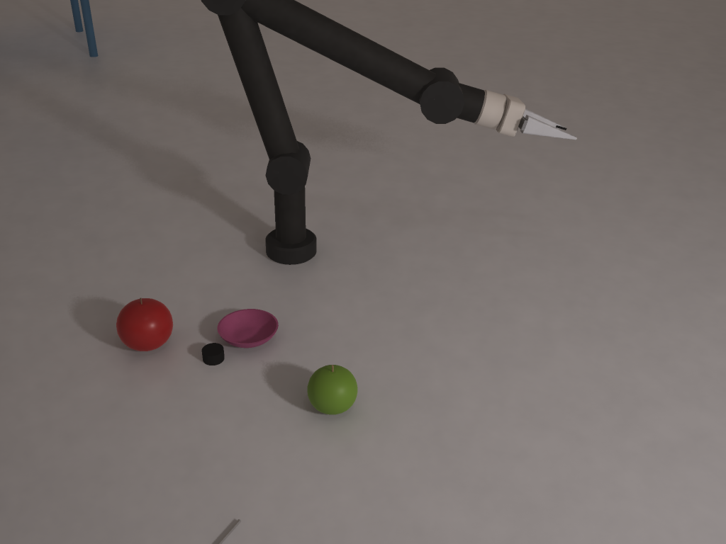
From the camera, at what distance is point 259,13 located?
1.140 m

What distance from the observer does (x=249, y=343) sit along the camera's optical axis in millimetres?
1110

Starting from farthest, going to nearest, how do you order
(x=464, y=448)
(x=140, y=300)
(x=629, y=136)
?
(x=629, y=136) → (x=140, y=300) → (x=464, y=448)

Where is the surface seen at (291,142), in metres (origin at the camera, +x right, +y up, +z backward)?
(-0.124, 0.225, -1.262)

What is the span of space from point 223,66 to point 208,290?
1394 mm

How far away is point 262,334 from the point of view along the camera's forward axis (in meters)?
1.165

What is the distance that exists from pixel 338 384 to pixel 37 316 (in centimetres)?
55.7

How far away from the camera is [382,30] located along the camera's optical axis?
2955mm

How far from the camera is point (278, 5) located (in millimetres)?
1137

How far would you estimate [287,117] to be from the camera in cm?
124.9

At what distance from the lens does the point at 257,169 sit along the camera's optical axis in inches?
68.13

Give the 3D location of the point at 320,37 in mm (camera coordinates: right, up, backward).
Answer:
(-69, 375, -1159)

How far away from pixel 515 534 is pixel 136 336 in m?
0.605

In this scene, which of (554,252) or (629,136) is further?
(629,136)

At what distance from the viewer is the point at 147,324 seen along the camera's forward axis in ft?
3.552

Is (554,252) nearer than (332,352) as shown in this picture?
No

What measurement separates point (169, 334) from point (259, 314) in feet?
0.489
